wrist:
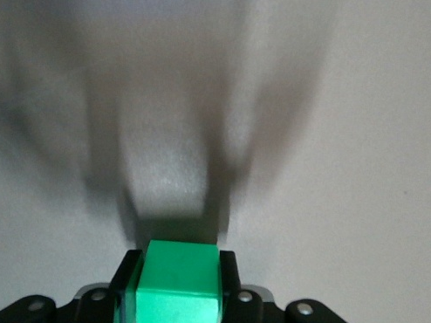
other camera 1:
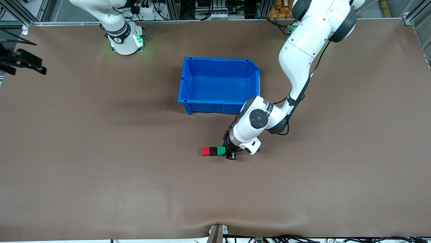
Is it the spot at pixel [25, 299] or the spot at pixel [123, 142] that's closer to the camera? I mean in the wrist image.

The spot at pixel [25, 299].

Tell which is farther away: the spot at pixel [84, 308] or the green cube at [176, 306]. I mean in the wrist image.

The green cube at [176, 306].

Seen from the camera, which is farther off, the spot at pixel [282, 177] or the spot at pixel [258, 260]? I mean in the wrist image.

The spot at pixel [258, 260].

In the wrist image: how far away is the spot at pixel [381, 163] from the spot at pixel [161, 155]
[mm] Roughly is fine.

99mm.

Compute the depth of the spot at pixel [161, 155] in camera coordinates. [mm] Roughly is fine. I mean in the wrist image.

144mm.

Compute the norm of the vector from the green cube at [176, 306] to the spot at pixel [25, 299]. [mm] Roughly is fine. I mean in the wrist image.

54mm.

